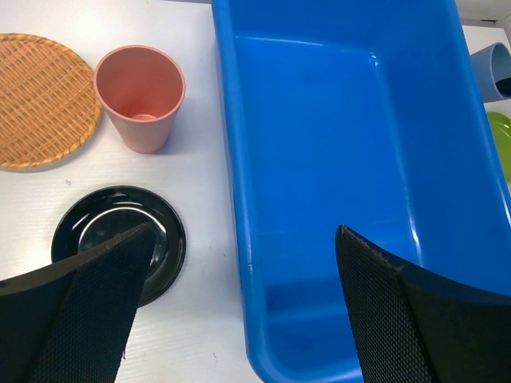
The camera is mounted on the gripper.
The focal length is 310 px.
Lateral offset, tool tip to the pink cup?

14.0 cm left

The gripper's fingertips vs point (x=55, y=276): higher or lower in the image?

higher

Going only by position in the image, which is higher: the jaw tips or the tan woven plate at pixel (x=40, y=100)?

the tan woven plate at pixel (x=40, y=100)

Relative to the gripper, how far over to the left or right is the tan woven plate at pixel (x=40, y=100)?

26.4 cm left

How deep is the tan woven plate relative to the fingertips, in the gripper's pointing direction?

25.1 cm

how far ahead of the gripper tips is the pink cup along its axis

26.0 cm

